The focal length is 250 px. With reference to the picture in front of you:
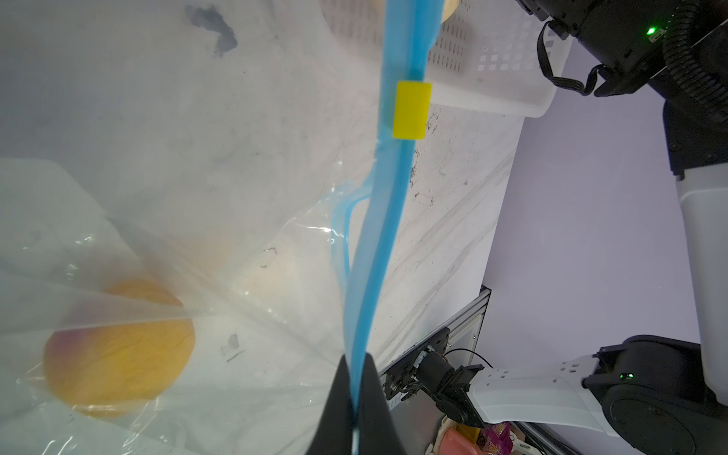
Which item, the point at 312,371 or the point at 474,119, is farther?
the point at 474,119

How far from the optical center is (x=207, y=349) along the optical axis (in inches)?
9.21

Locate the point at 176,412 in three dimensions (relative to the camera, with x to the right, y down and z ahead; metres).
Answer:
(-0.165, 0.160, 0.232)

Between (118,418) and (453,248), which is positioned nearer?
(118,418)

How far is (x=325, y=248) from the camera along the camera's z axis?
0.943 feet

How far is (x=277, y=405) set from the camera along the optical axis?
0.313 meters

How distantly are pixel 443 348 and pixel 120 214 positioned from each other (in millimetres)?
626

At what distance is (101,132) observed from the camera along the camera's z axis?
0.494 feet

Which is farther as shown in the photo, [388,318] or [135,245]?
[388,318]

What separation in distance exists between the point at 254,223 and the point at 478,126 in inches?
15.03

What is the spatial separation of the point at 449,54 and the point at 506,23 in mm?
79

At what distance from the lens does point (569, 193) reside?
0.548m

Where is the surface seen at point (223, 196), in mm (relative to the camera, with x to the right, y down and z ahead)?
(-107, -20, 204)

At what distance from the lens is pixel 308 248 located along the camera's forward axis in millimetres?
273

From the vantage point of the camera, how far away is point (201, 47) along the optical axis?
16.8 centimetres

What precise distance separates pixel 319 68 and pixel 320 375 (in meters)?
0.344

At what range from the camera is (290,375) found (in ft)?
1.020
